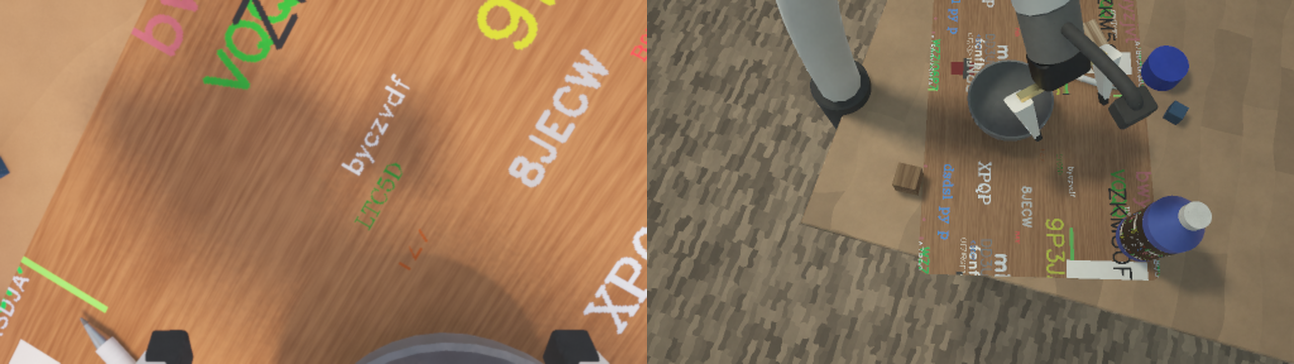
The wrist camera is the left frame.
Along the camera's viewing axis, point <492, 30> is 24 cm out.
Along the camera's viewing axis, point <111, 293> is 27 cm out.
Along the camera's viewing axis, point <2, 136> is 27 cm out.
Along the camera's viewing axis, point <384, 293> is 25 cm out.
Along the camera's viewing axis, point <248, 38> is 25 cm out.
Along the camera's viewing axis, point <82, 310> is 27 cm out.
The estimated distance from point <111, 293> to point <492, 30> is 22 cm.
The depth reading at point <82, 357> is 28 cm.
